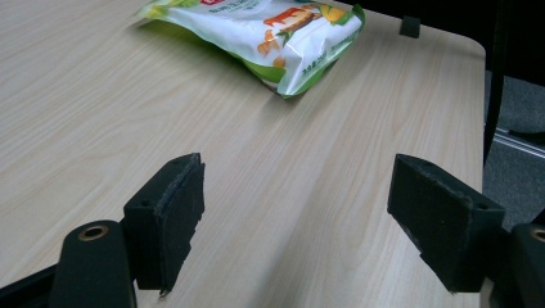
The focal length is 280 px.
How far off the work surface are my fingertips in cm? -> 6.6 cm.
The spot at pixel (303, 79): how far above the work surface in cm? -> 2.5 cm.
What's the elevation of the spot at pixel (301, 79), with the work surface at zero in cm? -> 2.6 cm.
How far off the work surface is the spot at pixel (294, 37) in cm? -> 4.5 cm.
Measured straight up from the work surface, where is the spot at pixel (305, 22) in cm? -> 4.7 cm.
